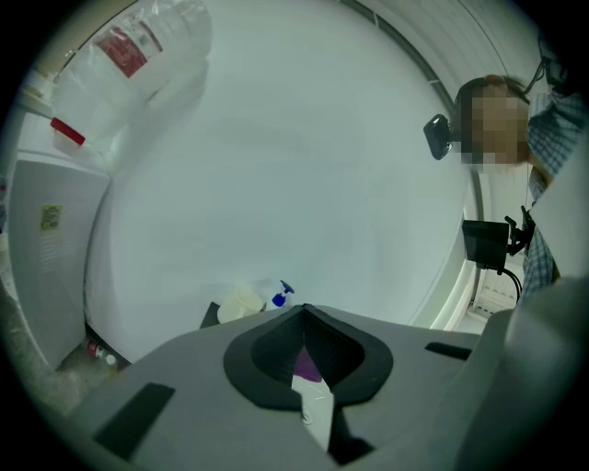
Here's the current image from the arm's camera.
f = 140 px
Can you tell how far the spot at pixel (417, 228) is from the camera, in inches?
21.6 inches
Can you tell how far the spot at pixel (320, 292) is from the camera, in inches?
17.2 inches
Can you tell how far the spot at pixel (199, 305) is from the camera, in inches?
13.2 inches
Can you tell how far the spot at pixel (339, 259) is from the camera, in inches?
17.1 inches
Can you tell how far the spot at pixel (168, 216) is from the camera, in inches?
11.0 inches
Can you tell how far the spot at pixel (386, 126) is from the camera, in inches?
16.6 inches
